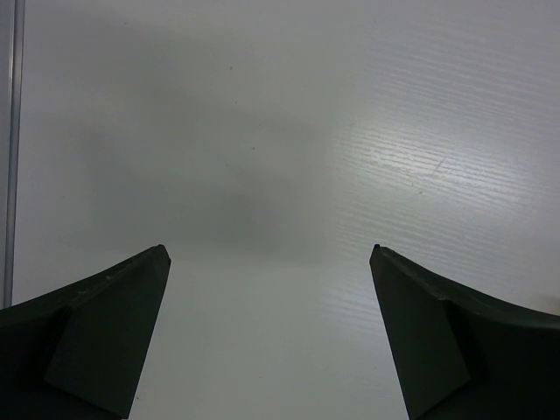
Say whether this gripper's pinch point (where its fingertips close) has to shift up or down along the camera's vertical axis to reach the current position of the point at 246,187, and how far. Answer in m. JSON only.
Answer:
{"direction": "up", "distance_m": 0.034}

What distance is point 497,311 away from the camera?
0.074 metres

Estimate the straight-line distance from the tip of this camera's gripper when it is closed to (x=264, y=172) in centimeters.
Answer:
9.5

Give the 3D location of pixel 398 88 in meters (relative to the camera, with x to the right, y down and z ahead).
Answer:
(0.073, -0.078, 0.217)

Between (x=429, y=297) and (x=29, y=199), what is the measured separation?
26.9 cm

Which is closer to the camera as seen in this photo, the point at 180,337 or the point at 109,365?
the point at 109,365

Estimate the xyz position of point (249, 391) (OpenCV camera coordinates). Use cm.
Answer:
(-2.7, 14.7, 27.6)

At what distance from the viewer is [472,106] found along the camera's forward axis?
219 mm

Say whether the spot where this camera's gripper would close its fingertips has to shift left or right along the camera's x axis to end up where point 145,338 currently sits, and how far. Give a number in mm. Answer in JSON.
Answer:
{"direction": "left", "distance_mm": 43}

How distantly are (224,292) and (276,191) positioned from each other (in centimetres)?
8.7

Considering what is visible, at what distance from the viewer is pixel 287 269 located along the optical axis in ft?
0.818

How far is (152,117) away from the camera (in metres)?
0.226

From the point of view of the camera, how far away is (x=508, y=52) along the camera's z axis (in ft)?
0.690

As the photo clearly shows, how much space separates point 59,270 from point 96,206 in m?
0.061

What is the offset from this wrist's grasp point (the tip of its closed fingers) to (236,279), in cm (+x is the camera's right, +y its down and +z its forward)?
(-2.8, 3.2, 10.3)

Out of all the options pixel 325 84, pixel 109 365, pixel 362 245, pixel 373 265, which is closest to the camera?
pixel 109 365

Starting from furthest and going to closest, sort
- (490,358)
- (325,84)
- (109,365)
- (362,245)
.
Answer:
1. (362,245)
2. (325,84)
3. (109,365)
4. (490,358)

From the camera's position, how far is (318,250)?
9.65 inches

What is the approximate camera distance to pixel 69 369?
0.263 feet

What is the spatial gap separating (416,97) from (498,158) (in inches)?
2.74

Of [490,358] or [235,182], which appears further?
[235,182]

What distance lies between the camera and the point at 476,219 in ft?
0.775

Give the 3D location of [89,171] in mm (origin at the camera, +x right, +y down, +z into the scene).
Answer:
(-134, -27, 236)

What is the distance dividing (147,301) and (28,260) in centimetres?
19.1

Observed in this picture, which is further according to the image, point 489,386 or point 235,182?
point 235,182

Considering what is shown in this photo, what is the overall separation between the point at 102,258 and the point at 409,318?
8.91 inches

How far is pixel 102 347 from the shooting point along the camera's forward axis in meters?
0.094
